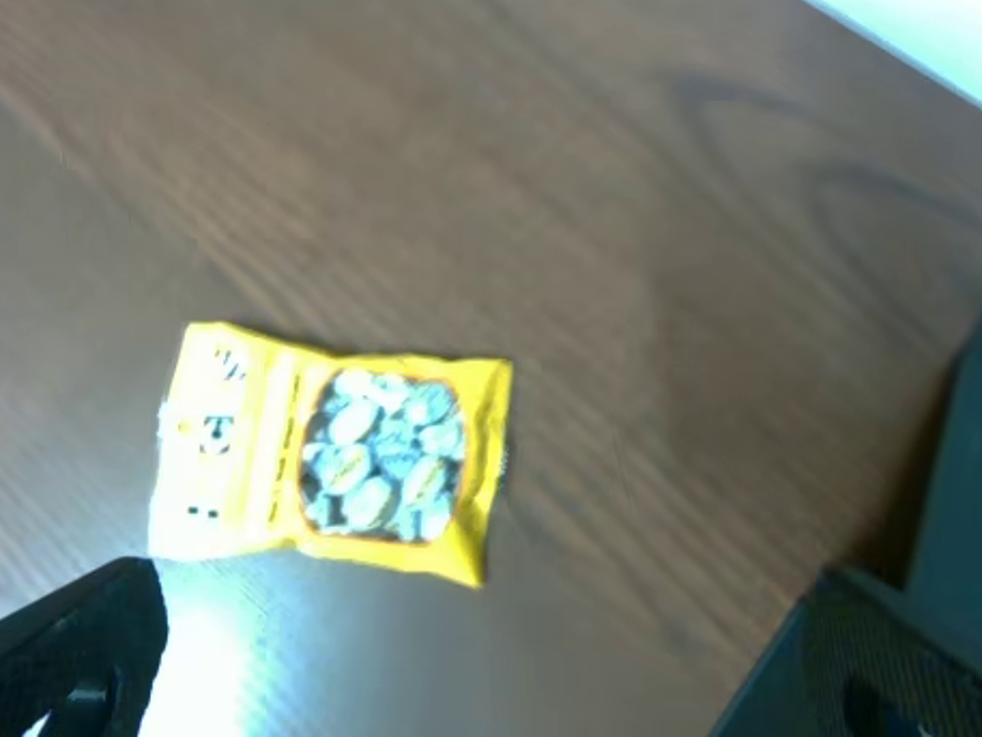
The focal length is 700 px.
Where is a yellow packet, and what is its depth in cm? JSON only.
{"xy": [331, 454], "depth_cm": 33.0}
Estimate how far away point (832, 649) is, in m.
0.087
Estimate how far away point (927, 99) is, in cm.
40.0
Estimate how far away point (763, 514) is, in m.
0.347
